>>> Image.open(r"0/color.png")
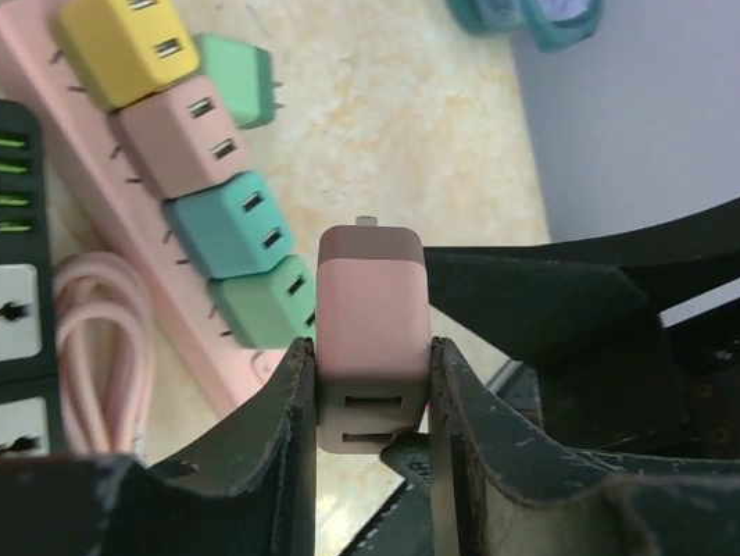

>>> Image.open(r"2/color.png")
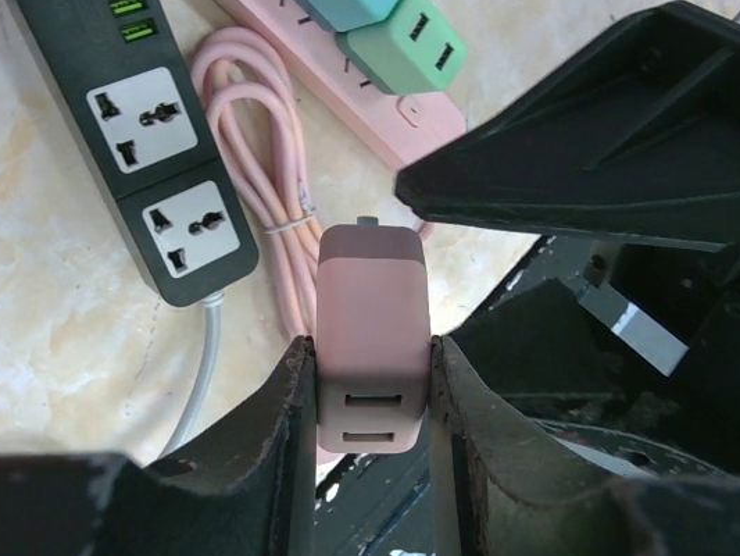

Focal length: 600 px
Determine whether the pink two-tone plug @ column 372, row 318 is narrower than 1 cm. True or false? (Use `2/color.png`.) False
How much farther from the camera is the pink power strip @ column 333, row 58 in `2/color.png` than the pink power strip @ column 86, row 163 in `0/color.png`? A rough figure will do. 4 cm
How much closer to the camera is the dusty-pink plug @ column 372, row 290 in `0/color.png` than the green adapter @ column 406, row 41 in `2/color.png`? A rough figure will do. 11 cm
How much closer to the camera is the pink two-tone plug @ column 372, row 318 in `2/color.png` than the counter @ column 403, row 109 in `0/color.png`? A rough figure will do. 34 cm
